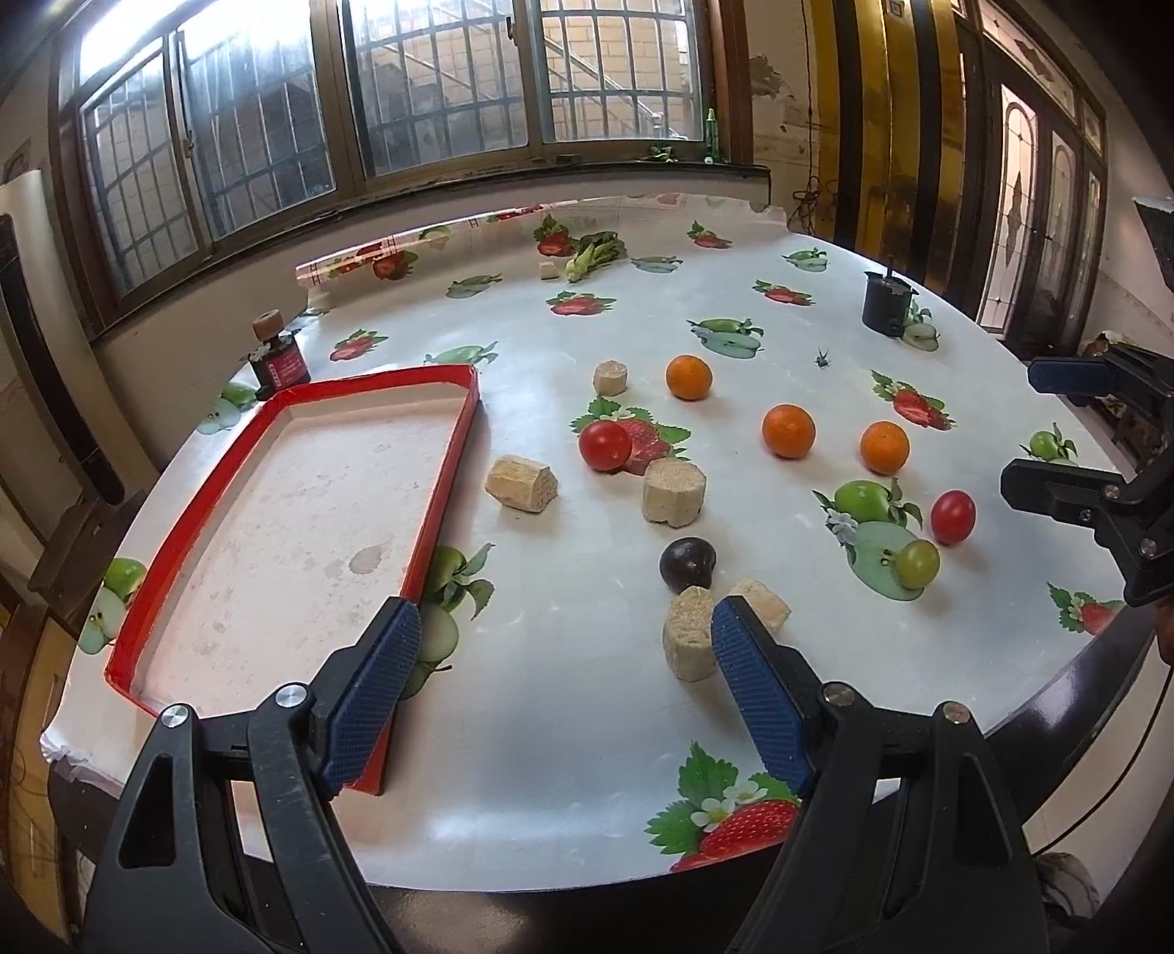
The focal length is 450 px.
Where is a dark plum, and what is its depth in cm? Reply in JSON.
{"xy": [687, 563], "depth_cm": 19.9}
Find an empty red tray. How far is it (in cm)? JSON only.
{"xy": [434, 500], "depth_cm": 23.2}
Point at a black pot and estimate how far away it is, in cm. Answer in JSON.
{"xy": [888, 303], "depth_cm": 38.2}
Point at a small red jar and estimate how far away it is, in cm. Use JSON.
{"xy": [277, 358], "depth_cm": 38.8}
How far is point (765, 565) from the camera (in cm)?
21.5
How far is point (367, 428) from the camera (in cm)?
34.0
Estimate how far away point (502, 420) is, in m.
0.332
